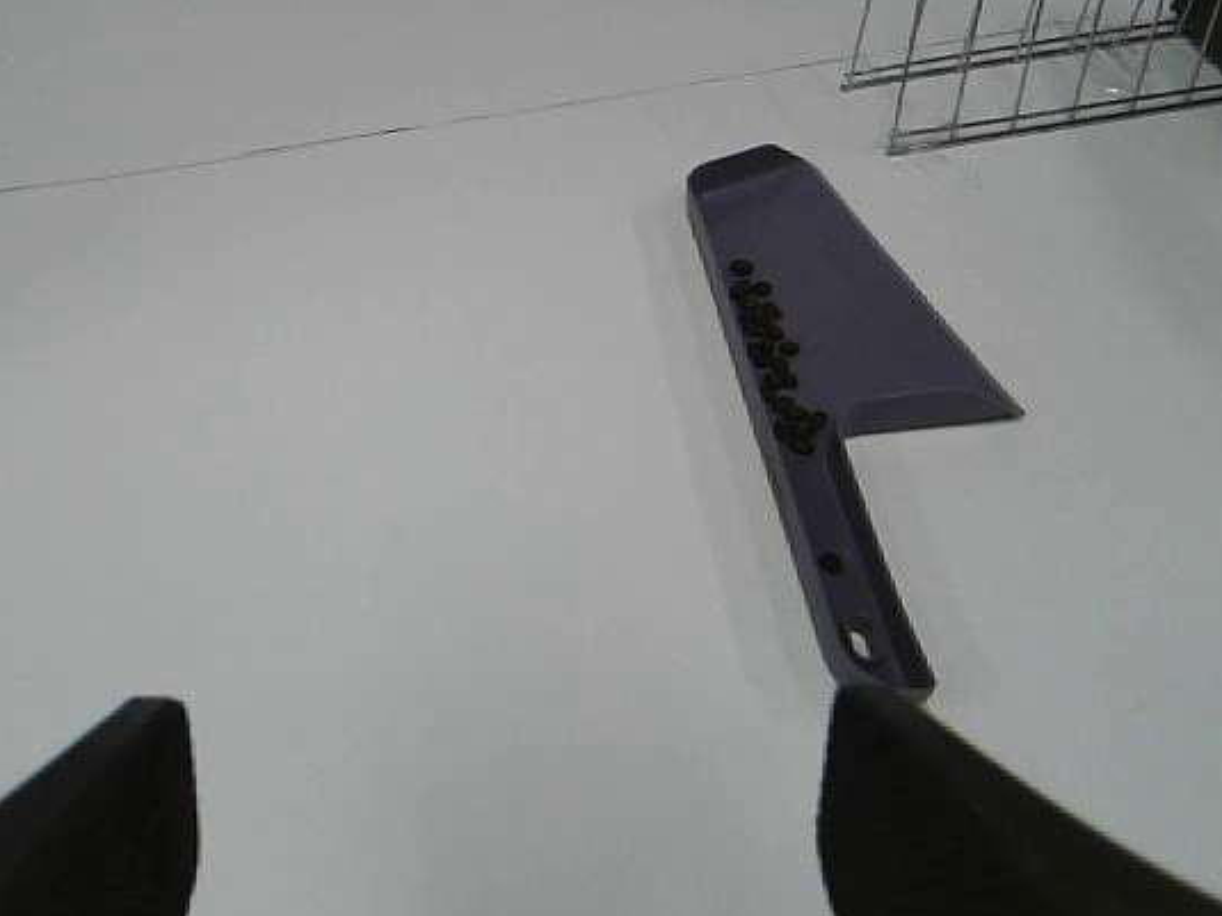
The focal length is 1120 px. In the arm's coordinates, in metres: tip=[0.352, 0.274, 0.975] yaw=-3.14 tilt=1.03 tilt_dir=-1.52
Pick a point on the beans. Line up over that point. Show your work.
Beans: at (775, 357)
Going straight down, the gripper lands: below the image
Error right in the image ≈ 0.109 m
Error up in the image ≈ 0.301 m
Image right, in the arm's axes = (cos(yaw), sin(yaw)) = (cos(-3.14), sin(-3.14)) = (-1.000, -0.002)
Image up, in the arm's axes = (-sin(yaw), cos(yaw)) = (0.002, -1.000)
Move = error right * image right + error up * image up = 0.109 * (-1.000, -0.002) + 0.301 * (0.002, -1.000) = (-0.108, -0.301) m
Target = tip + move = (0.352, 0.274) + (-0.108, -0.301) = (0.244, -0.027) m
Length of the move = sqrt((-0.108)^2 + (-0.301)^2) = 0.320 m
Lined up already (within 0.02 m)? 0.320 >= 0.02, so no
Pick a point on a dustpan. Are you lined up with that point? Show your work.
Dustpan: at (850, 320)
Going straight down, the gripper lands: below the image
Error right in the image ≈ 0.148 m
Error up in the image ≈ 0.325 m
Image right, in the arm's axes = (cos(yaw), sin(yaw)) = (cos(-3.14), sin(-3.14)) = (-1.000, -0.002)
Image up, in the arm's axes = (-sin(yaw), cos(yaw)) = (0.002, -1.000)
Move = error right * image right + error up * image up = 0.148 * (-1.000, -0.002) + 0.325 * (0.002, -1.000) = (-0.147, -0.325) m
Target = tip + move = (0.352, 0.274) + (-0.147, -0.325) = (0.205, -0.051) m
Length of the move = sqrt((-0.147)^2 + (-0.325)^2) = 0.357 m
Lined up (within 0.02 m)? 0.357 >= 0.02, so no
